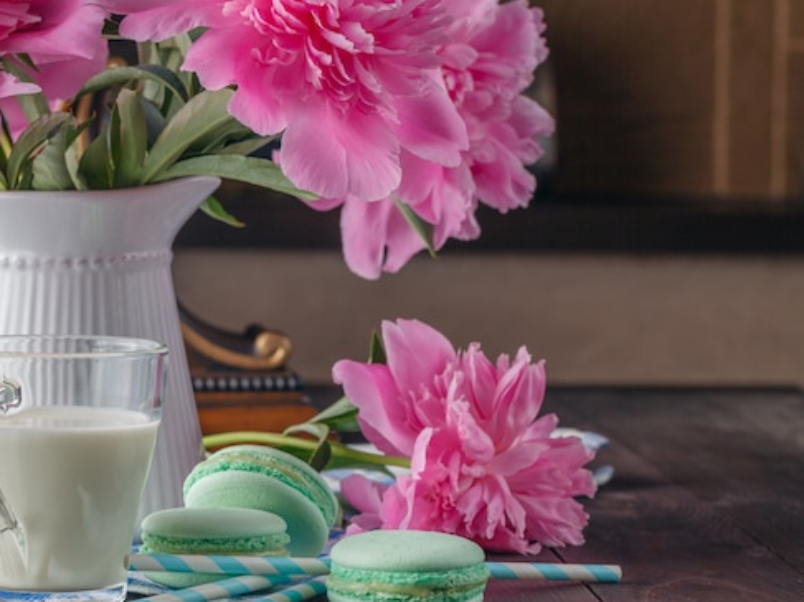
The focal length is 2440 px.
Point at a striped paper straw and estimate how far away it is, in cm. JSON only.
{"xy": [322, 568], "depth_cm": 76.4}
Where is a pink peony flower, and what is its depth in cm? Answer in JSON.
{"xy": [466, 446], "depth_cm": 79.6}
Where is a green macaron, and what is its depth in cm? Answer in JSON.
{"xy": [406, 576], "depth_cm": 72.3}
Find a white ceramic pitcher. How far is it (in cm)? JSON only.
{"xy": [42, 296], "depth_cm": 82.8}
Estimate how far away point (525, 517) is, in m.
0.815
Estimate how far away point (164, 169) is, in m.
0.838
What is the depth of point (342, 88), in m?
0.755
